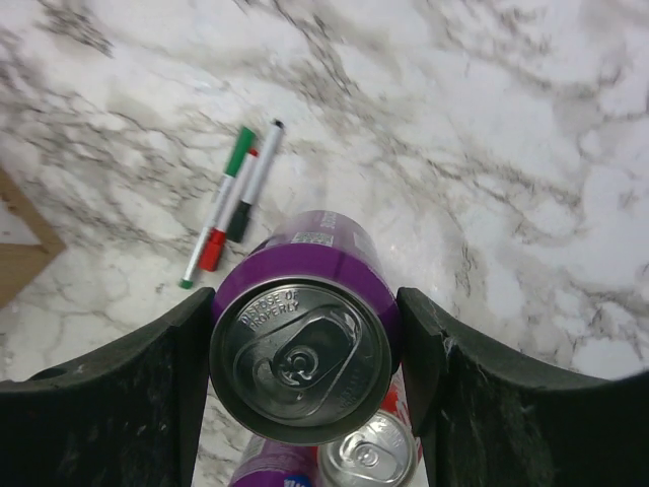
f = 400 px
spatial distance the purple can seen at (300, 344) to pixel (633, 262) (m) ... 0.324
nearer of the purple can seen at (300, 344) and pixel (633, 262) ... purple can seen at (300, 344)
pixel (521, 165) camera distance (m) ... 0.319
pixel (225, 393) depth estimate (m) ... 0.117
